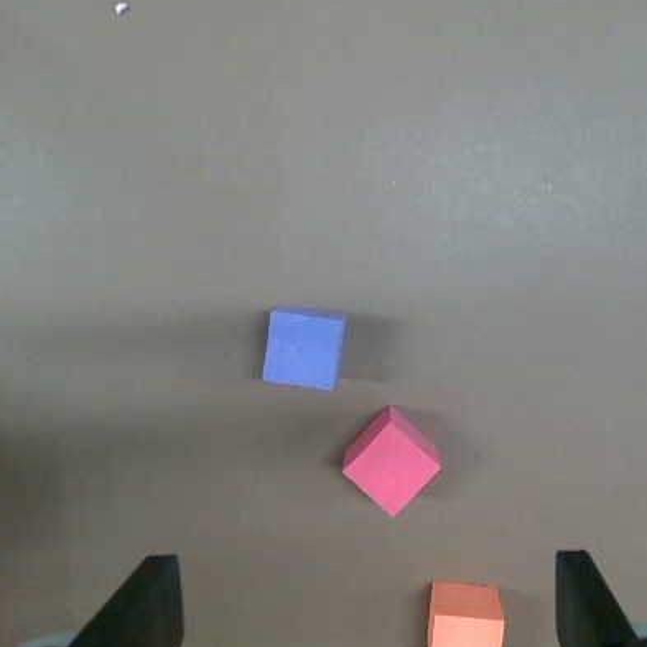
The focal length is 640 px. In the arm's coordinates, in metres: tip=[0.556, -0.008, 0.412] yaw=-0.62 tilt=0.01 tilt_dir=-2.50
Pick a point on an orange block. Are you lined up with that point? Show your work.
Orange block: pixel (465, 634)
Where the gripper would land: (397, 337)
Offset right in the picture ≈ 0.057 m
Offset up in the picture ≈ -0.255 m
Picture right, in the arm's axes = (cos(yaw), sin(yaw)) = (cos(-0.62), sin(-0.62)) = (0.814, -0.581)
Picture up, in the arm's axes = (-sin(yaw), cos(yaw)) = (0.581, 0.814)
Move = offset right · picture right + offset up · picture up = 0.057 · (0.814, -0.581) + (-0.255) · (0.581, 0.814) = (-0.102, -0.241) m
New position = tip + move = (0.556, -0.008) + (-0.102, -0.241) = (0.454, -0.249) m
Length of the move = √((-0.102)² + (-0.241)²) = 0.262 m
Lined up (within 0.02 m)? 0.262 ≥ 0.02, so no
